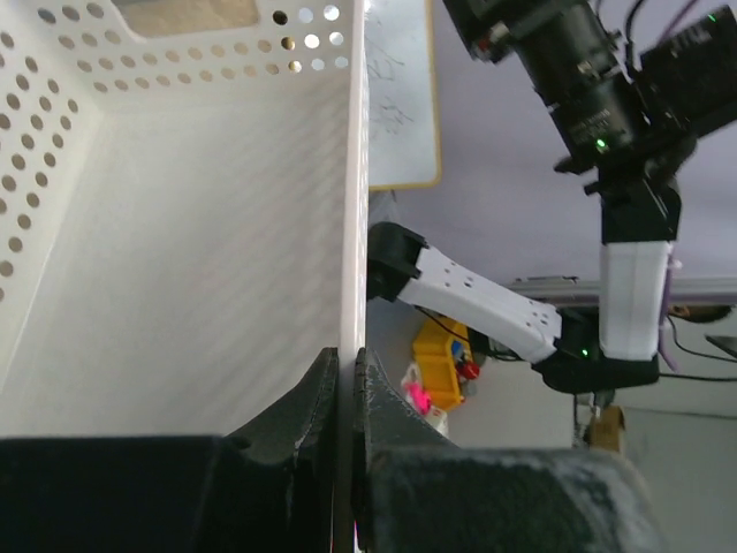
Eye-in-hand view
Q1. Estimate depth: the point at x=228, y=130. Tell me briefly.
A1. The depth of the point at x=228, y=130 is 0.285 m.

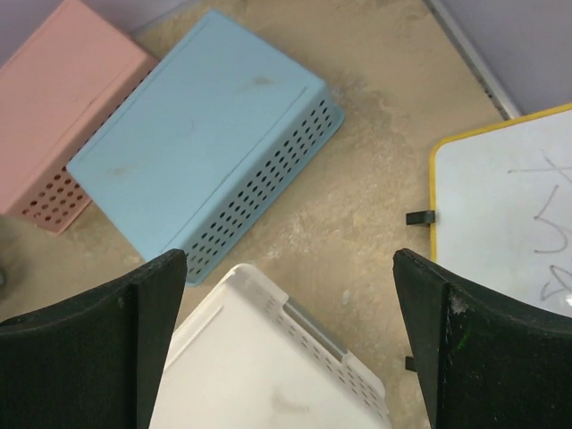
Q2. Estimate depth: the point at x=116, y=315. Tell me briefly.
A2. The depth of the point at x=116, y=315 is 0.091 m.

